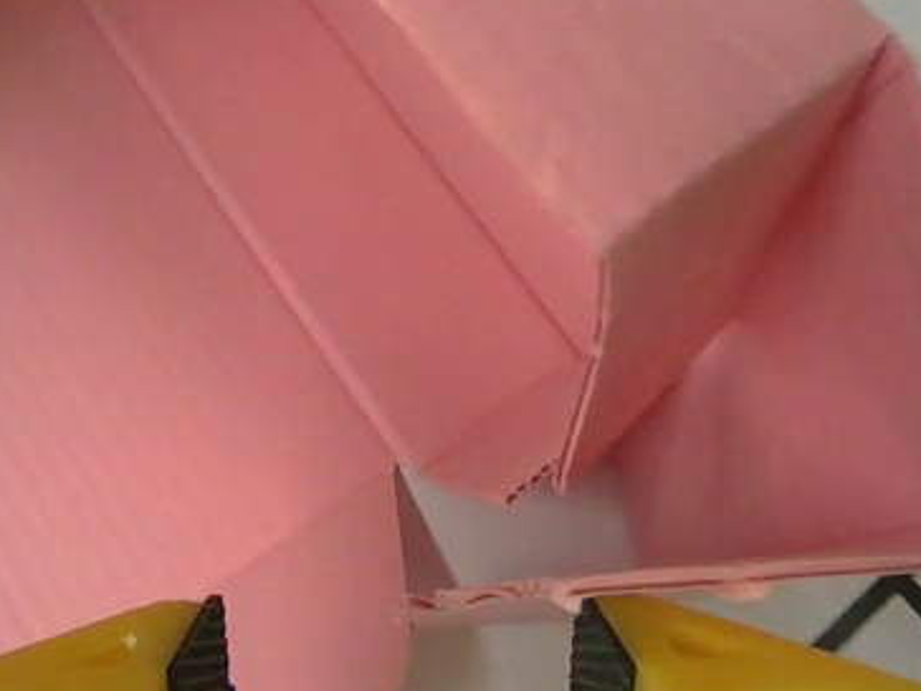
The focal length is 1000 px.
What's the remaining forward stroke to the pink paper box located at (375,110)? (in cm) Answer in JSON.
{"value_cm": 12.6}

